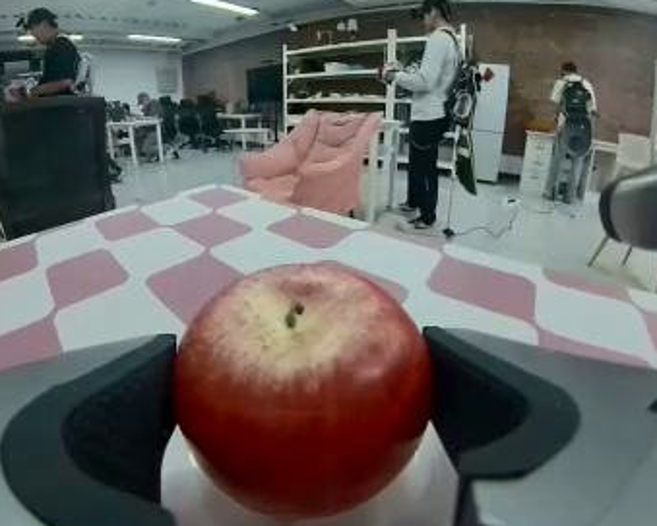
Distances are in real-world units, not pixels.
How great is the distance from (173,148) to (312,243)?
535.5 centimetres

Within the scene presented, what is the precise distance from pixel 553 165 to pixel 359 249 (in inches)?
166.70

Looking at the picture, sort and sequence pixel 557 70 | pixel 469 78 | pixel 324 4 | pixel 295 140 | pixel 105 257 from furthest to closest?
pixel 324 4 > pixel 557 70 > pixel 295 140 > pixel 469 78 > pixel 105 257

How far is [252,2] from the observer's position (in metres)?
3.82

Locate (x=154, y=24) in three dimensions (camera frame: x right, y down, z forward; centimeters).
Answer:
(-338.6, -448.6, 385.6)

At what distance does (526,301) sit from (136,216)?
0.45 m

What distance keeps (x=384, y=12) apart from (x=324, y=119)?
3.50 m

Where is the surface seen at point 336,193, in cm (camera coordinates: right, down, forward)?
(4.5, -38.0, 156.6)

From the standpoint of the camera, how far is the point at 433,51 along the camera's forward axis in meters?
1.48

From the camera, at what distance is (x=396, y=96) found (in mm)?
3651

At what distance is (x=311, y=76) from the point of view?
165.74 inches

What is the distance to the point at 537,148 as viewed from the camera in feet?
10.59

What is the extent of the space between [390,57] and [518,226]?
2.88 metres

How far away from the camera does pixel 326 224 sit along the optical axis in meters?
0.35

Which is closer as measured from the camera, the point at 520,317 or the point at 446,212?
the point at 520,317

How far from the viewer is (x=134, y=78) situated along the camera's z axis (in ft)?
13.96

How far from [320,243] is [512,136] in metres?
4.65

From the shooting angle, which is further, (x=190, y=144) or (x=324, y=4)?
(x=190, y=144)

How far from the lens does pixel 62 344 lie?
0.15 m

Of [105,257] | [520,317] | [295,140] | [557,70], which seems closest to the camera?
[520,317]

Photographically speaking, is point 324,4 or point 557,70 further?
point 324,4

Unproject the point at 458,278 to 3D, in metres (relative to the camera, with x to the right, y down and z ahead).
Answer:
(0.116, 0.016, 0.256)

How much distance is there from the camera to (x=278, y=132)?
204.92 inches
